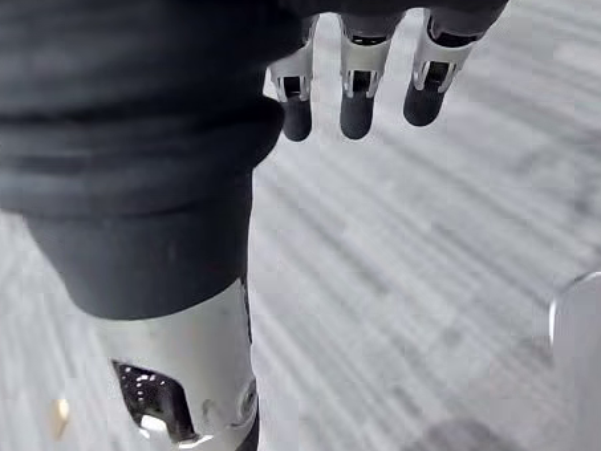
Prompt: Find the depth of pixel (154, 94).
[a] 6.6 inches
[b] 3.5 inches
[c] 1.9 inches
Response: [c]

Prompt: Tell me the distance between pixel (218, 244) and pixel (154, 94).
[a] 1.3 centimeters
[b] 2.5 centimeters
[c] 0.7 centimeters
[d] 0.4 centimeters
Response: [b]

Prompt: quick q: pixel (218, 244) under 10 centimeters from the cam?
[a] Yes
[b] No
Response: [a]

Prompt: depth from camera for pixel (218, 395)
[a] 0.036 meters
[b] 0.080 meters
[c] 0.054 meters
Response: [b]

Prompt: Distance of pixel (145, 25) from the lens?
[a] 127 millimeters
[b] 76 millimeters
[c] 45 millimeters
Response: [c]

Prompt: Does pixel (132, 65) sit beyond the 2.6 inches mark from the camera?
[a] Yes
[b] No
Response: [b]

